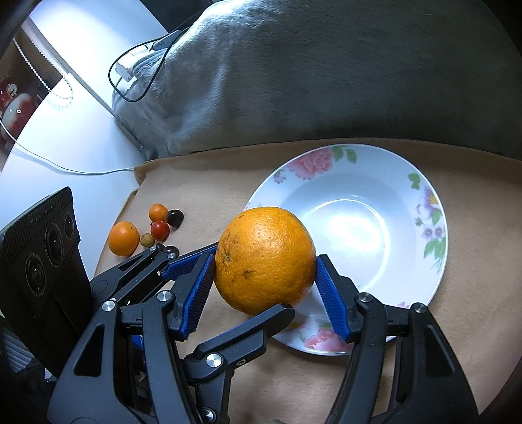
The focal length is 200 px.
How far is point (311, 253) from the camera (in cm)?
10.7
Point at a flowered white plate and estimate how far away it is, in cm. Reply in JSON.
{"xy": [368, 209], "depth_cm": 15.8}
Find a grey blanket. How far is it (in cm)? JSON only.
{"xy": [260, 71], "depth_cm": 15.2}
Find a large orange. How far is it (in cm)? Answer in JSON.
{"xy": [265, 255], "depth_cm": 9.8}
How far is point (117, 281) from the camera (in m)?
0.12
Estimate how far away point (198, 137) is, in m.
0.27
